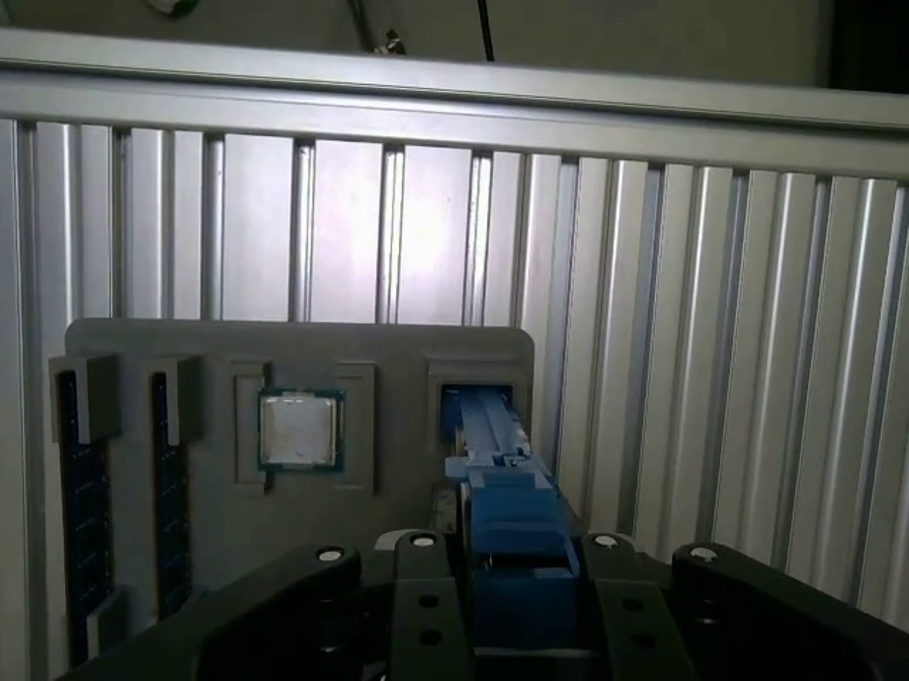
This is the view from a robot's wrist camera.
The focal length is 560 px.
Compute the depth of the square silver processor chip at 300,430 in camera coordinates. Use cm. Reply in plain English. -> 23.8 cm or so.
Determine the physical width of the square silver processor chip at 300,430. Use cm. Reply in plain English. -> 3.6 cm or so.
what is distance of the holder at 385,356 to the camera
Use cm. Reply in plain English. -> The camera is 24.6 cm from the holder at 385,356.
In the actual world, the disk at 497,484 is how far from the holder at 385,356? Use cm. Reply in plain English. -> Just about 11.4 cm.
